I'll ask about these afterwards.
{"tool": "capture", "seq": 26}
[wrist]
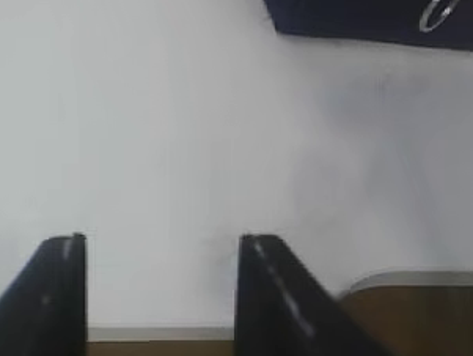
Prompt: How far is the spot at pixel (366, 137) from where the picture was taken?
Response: 39.5 cm

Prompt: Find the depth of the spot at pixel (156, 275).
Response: 33.6 cm

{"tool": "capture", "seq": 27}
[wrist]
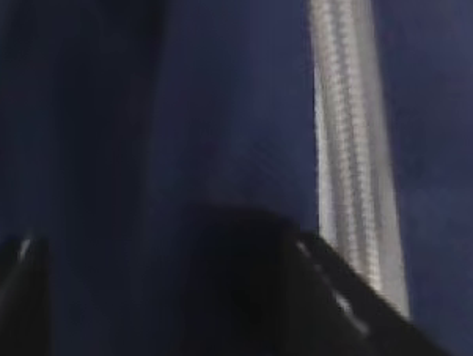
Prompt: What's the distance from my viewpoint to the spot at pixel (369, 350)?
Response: 8.9 cm

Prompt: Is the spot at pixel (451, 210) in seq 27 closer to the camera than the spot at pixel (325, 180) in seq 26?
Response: Yep

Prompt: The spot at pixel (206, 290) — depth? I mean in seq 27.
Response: 12.9 cm

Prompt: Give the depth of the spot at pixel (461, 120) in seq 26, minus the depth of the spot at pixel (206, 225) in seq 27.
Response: 28.0 cm

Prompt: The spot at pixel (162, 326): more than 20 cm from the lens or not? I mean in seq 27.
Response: Nope

